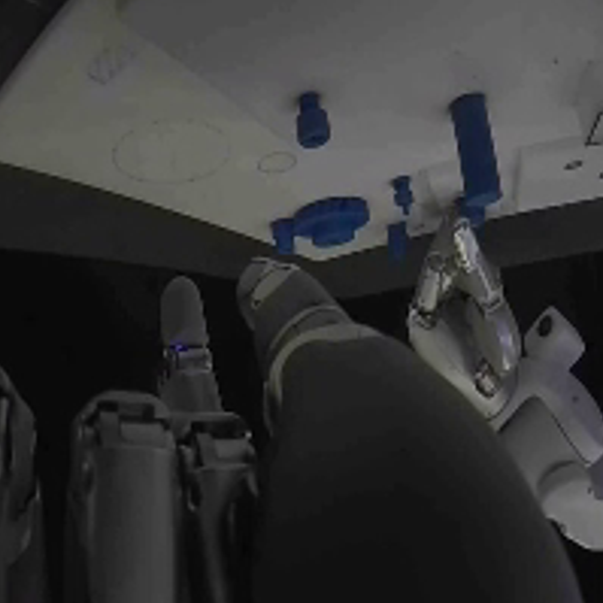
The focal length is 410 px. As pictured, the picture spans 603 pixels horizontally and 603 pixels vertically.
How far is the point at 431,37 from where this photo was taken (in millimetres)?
130

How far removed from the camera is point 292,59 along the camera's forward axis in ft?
0.435

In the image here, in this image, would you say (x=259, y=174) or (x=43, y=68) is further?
(x=259, y=174)

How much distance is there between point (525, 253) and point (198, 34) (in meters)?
0.616

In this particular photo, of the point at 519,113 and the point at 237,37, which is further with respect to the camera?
the point at 519,113

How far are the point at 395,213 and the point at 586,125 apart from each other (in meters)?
0.188

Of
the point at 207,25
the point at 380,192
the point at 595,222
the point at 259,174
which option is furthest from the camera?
the point at 595,222

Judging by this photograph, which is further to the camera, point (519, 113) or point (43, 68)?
point (519, 113)

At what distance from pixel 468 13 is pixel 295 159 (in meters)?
0.132

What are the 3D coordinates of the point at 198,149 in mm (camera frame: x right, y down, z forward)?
(-53, -65, 207)

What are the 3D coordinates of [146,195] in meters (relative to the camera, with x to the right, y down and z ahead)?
(-0.096, -0.055, 0.243)

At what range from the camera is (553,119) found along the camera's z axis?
214 millimetres

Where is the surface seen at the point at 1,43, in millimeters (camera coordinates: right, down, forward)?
(-105, -79, 112)

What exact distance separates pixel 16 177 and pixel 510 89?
0.252 metres

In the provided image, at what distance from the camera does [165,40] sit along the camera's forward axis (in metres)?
0.112

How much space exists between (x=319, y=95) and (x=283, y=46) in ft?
0.104

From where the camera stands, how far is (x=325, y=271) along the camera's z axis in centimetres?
56.0

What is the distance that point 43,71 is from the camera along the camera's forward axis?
123 millimetres

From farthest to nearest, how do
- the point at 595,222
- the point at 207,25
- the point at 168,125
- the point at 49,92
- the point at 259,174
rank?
the point at 595,222
the point at 259,174
the point at 168,125
the point at 49,92
the point at 207,25

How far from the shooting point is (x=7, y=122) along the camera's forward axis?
0.141 meters

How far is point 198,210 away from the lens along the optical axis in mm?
281

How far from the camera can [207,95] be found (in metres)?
0.165

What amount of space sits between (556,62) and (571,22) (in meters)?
0.026
